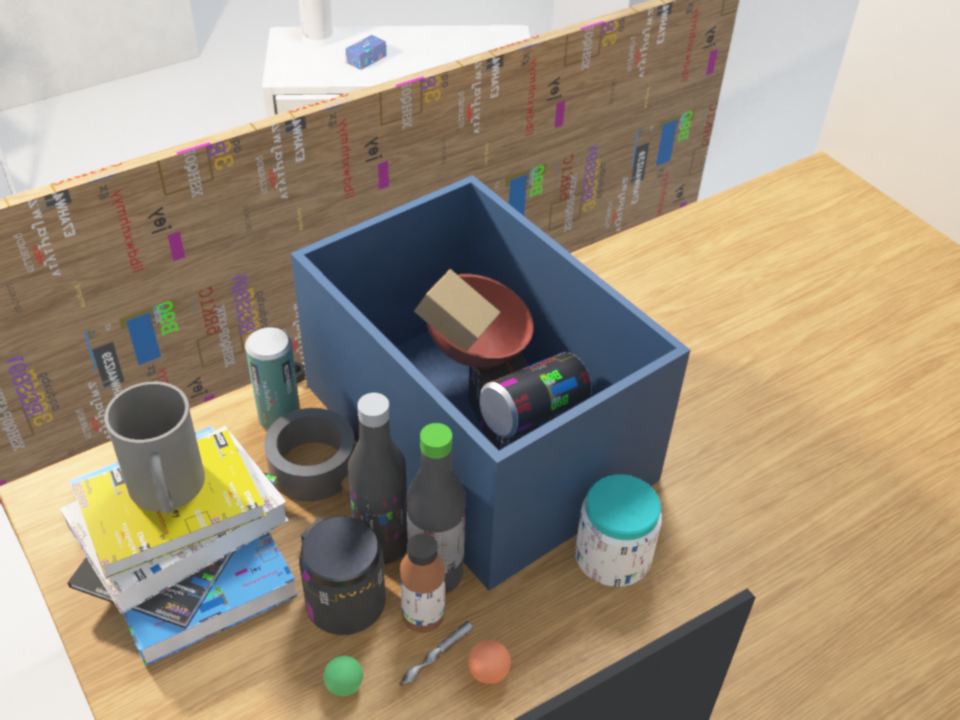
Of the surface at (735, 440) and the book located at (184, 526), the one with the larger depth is the surface at (735, 440).
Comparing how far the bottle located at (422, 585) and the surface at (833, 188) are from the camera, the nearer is the bottle located at (422, 585).
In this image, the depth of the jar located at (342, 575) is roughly 42.3 in.
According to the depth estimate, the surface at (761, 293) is 60.9 in from the camera.
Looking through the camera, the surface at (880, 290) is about 61.3 in away.
